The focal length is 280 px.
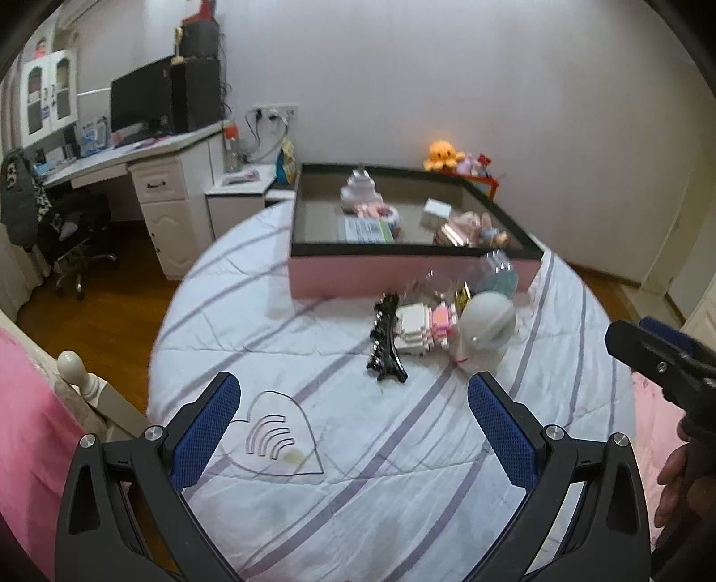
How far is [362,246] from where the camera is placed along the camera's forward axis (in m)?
0.230

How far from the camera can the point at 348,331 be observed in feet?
0.755

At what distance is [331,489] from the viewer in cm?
13.4

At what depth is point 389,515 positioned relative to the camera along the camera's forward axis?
12.4 centimetres

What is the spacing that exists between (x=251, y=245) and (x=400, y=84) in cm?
129.1

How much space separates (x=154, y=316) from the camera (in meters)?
1.080

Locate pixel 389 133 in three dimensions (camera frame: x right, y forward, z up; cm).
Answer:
(19.7, 124.8, 83.6)

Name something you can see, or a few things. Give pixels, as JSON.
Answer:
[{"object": "office chair", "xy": [76, 241]}]

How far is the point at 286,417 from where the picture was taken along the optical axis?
167 millimetres

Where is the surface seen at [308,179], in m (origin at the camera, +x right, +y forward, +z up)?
(-0.066, 0.399, 0.178)

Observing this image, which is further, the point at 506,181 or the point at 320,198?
the point at 506,181

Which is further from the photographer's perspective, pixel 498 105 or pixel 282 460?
pixel 498 105

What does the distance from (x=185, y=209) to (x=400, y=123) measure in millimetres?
1115

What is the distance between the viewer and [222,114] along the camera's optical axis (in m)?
1.101

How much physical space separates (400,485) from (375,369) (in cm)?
8.9

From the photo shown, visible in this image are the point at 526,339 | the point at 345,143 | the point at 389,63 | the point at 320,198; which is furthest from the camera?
the point at 345,143

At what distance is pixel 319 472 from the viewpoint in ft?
0.465

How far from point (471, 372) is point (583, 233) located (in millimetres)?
2173
